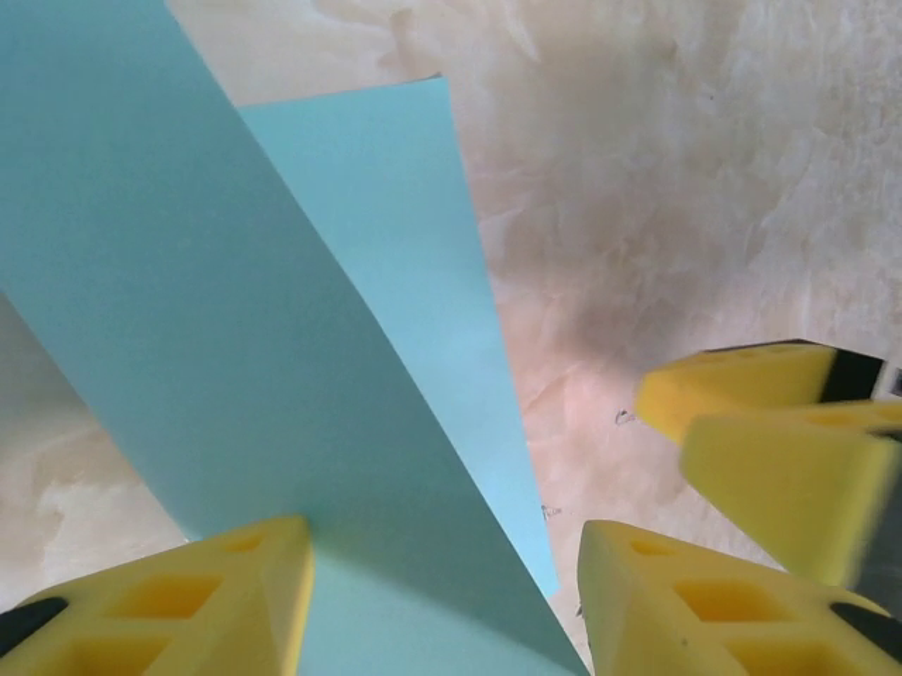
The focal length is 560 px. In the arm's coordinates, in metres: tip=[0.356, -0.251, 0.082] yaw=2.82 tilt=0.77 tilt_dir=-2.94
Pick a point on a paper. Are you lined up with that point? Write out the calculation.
Paper: at (167, 271)
Going straight down, the gripper lands at: (446, 545)
Offset right in the image ≈ -0.035 m
Offset up in the image ≈ 0.046 m
Image right, in the arm's axes = (cos(yaw), sin(yaw)) = (cos(2.82), sin(2.82)) = (-0.949, 0.316)
Image up, in the arm's axes = (-sin(yaw), cos(yaw)) = (-0.316, -0.949)
Move = offset right * image right + offset up * image up = -0.035 * (-0.949, 0.316) + 0.046 * (-0.316, -0.949) = (0.019, -0.055) m
New position = tip + move = (0.356, -0.251) + (0.019, -0.055) = (0.375, -0.306) m
Distance to move = sqrt(0.019^2 + (-0.055)^2) = 0.058 m
Lined up (within 0.02 m)? 0.058 >= 0.02, so no
